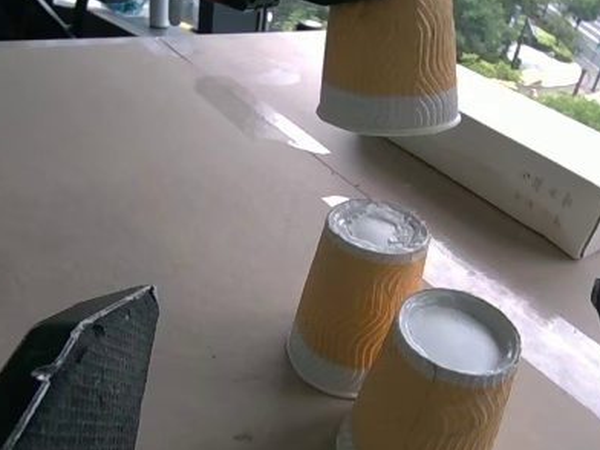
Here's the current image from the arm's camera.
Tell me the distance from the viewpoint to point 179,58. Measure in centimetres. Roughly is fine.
roughly 70 cm
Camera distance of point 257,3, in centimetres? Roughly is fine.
roughly 31 cm
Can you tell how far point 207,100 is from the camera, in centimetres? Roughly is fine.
roughly 61 cm
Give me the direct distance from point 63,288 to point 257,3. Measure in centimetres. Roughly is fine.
roughly 20 cm
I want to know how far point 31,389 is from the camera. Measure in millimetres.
roughly 66 mm
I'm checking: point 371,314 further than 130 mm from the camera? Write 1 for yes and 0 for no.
1
